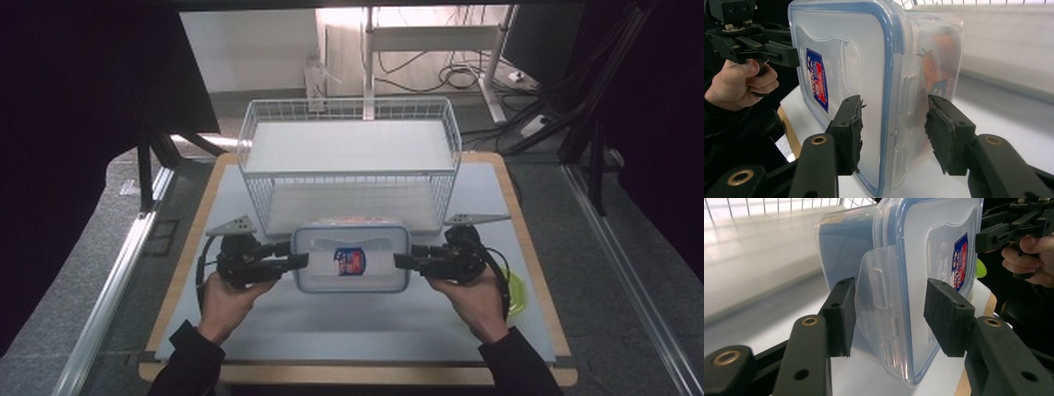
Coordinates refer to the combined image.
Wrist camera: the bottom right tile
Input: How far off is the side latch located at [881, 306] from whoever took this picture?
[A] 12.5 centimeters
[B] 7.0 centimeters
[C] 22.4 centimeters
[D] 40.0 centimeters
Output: [A] 12.5 centimeters
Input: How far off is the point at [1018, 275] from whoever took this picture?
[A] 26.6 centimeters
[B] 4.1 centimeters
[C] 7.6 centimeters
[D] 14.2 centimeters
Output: [A] 26.6 centimeters
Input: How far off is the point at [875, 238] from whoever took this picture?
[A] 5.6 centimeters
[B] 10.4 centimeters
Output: [B] 10.4 centimeters
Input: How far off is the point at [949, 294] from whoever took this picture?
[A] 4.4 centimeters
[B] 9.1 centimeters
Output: [B] 9.1 centimeters
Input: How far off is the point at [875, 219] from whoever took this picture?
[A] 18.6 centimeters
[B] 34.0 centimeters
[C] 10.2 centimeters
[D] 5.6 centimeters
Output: [C] 10.2 centimeters
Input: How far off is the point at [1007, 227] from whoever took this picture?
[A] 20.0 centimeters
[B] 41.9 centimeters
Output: [A] 20.0 centimeters
